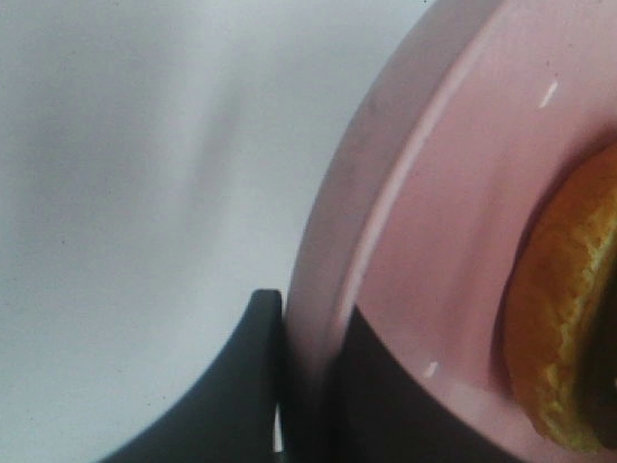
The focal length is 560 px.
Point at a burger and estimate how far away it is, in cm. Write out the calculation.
Location: (580, 318)
Edge pixels: (576, 169), (576, 450)
Size in pixels = 450 - 169 = 281 px
Real size ~ 7.0 cm
Depth = focal length * real size / size in pixels = 560 * 7.0 / 281 = 14.0 cm
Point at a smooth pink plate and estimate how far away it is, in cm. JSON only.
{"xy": [429, 218], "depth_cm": 12.9}
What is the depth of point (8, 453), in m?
0.194
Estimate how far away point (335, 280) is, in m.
0.083
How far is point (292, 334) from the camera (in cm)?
9.2
